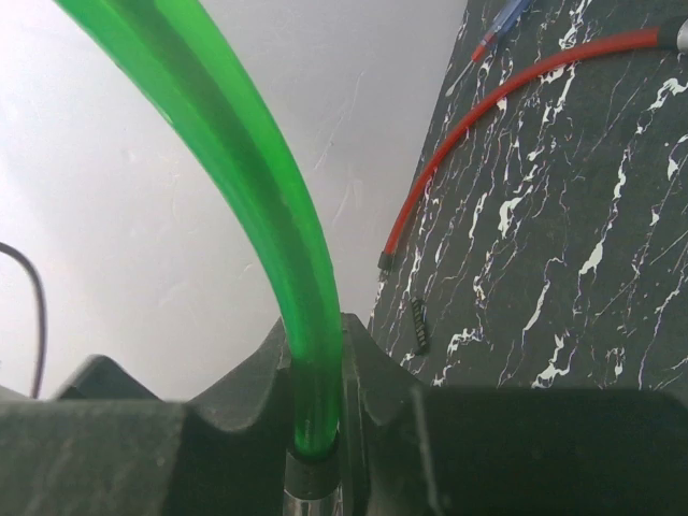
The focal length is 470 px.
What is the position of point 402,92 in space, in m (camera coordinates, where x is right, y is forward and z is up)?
(0.091, 0.735, 0.258)

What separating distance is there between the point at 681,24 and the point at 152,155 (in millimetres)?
621

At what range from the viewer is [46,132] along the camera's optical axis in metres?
0.63

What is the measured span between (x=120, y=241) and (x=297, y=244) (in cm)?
70.2

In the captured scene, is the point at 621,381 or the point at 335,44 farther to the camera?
the point at 335,44

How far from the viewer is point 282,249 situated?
0.272 feet

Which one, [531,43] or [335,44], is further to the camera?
[335,44]

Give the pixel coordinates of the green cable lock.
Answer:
(311,355)

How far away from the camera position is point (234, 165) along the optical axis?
0.233ft

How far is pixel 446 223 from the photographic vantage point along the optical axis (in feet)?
1.94

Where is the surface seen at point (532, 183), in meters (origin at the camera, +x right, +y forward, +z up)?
(0.178, 0.448, 0.071)

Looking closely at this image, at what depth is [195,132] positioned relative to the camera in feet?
0.22

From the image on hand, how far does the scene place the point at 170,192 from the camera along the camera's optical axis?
2.285 ft

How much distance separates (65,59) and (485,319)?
632mm

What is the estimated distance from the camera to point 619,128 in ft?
1.19

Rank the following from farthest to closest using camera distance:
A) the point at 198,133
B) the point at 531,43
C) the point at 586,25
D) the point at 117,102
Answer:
the point at 117,102 > the point at 531,43 > the point at 586,25 > the point at 198,133

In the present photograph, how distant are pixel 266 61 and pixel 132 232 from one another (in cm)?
32.5

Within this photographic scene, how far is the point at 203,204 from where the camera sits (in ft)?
2.34
